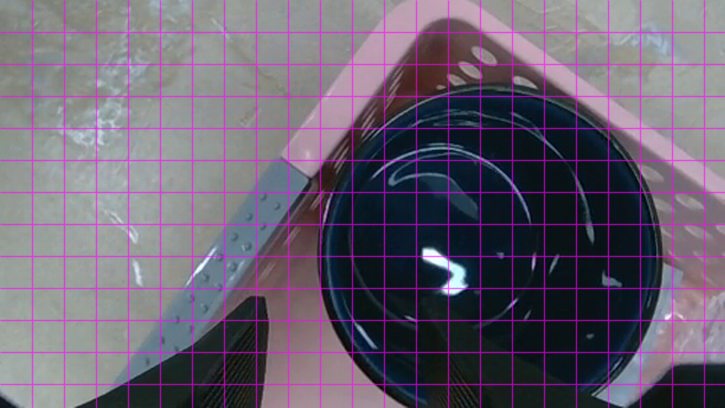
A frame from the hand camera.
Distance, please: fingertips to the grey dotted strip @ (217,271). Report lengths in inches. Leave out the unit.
1.5
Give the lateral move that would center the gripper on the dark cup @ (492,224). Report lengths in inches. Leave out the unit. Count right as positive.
+2.1
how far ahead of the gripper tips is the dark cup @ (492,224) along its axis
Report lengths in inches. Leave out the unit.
2.9
